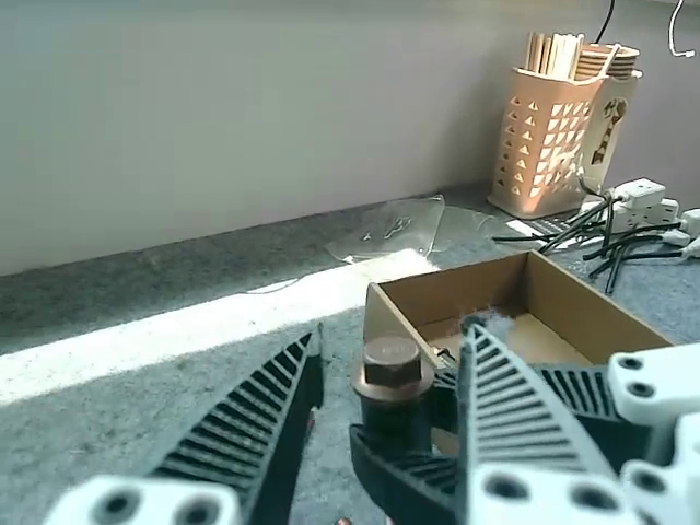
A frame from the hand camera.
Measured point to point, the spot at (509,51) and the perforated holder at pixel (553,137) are 5.4 inches apart.
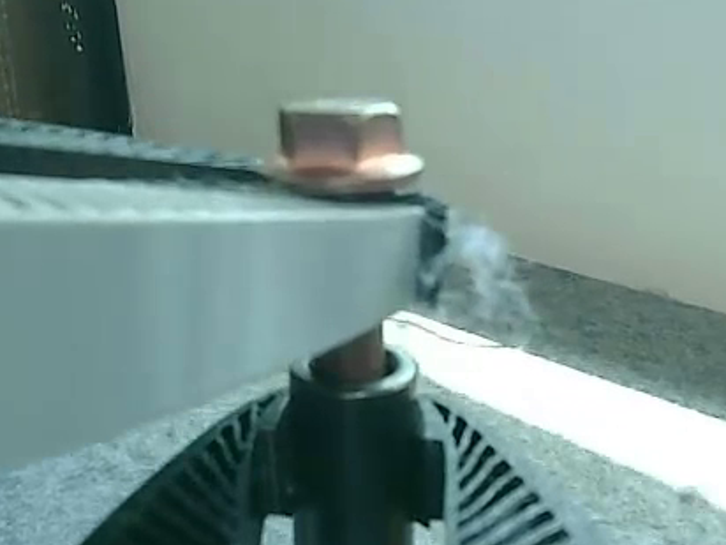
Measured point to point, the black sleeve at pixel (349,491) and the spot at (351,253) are 1.8 inches apart.
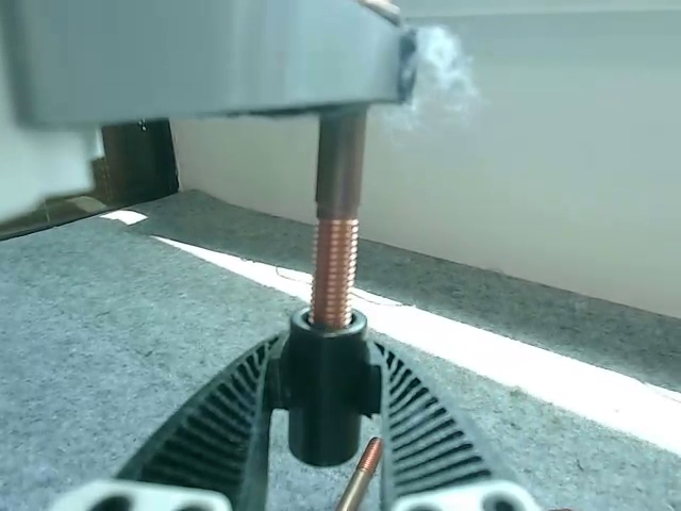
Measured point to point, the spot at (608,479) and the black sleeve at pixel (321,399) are 9.2 inches apart.
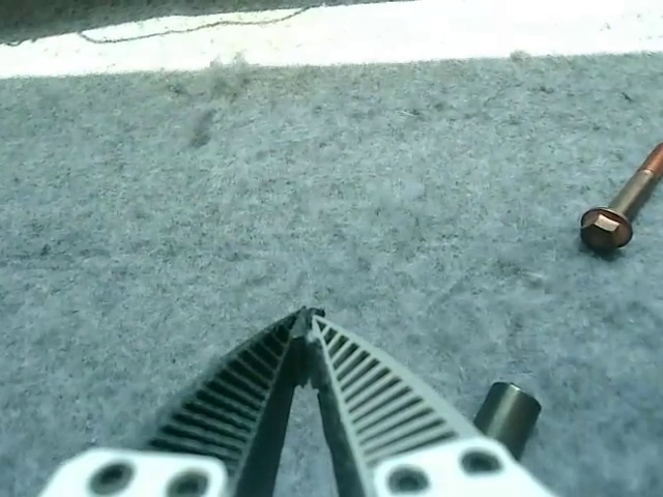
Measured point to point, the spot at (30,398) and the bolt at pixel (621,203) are 10.4 inches apart.
